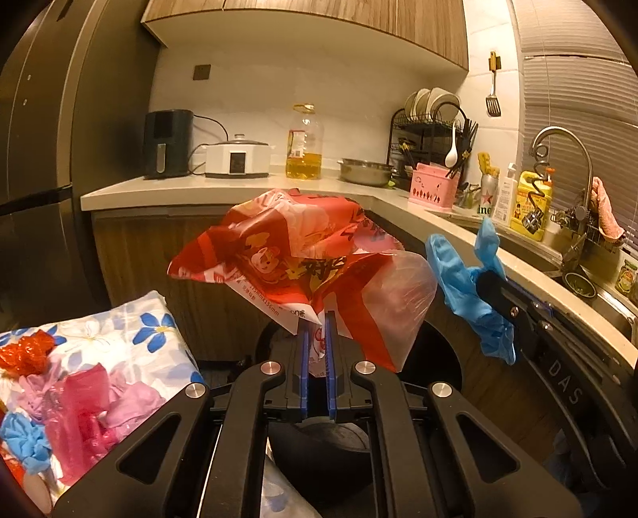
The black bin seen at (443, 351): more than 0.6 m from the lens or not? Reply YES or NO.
NO
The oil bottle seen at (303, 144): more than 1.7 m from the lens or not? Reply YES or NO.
NO
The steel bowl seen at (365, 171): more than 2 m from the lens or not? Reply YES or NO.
NO
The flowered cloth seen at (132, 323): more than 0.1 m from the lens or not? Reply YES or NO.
YES
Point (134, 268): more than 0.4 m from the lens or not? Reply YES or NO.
YES
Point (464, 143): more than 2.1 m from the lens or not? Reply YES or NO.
NO
